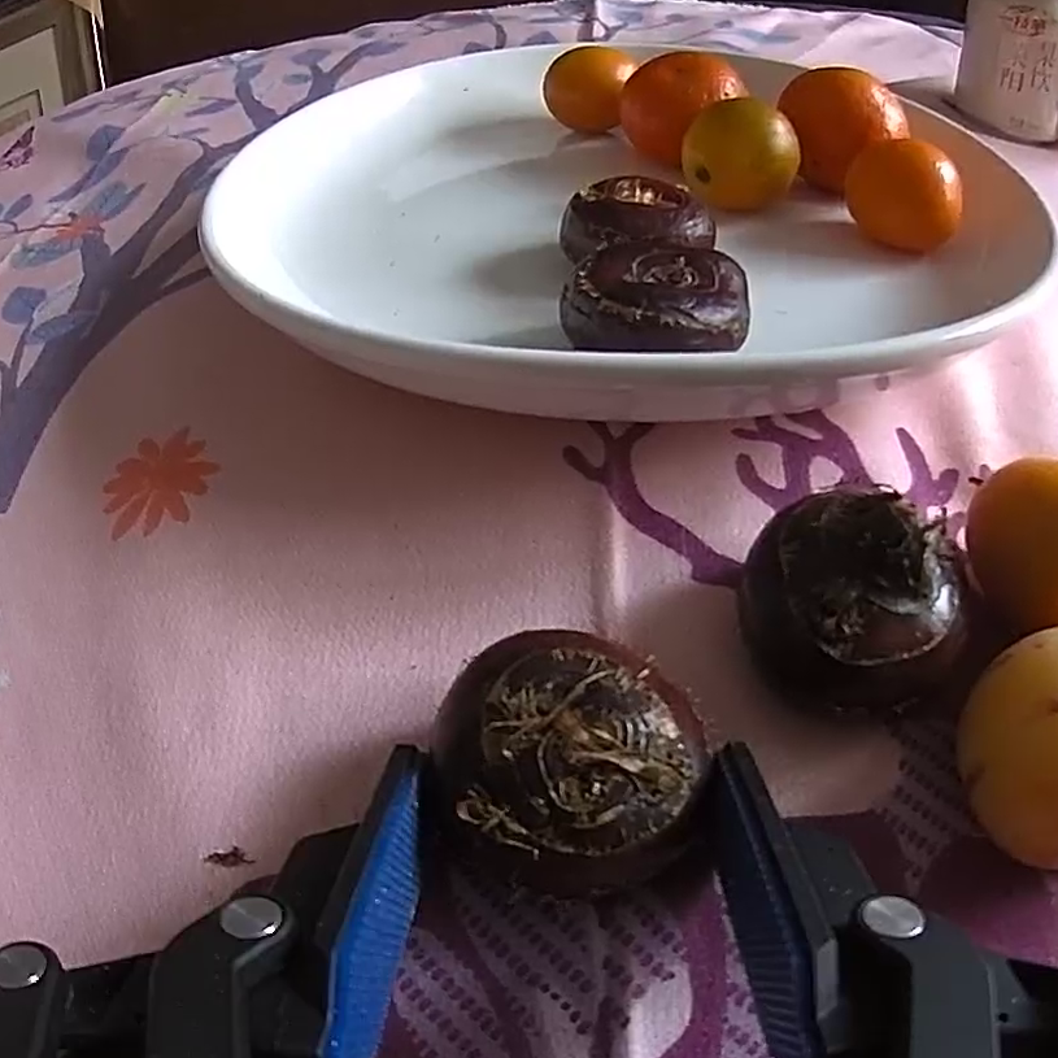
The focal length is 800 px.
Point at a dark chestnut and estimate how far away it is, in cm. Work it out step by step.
Pixel: (566, 750)
Endpoints: (435, 728), (695, 795)
Size in the image = sqrt((695 - 435)**2 + (795 - 728)**2) = 268 px
True size ~ 3.8 cm
Distance from the camera = focal length * true size / size in the image = 800 * 3.8 / 268 = 11.3 cm
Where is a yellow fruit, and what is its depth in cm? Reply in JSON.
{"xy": [740, 159], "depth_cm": 21.4}
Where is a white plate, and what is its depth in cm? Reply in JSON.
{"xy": [386, 223], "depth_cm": 23.7}
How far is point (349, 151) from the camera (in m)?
0.253
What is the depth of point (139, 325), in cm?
22.0
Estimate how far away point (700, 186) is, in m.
0.224
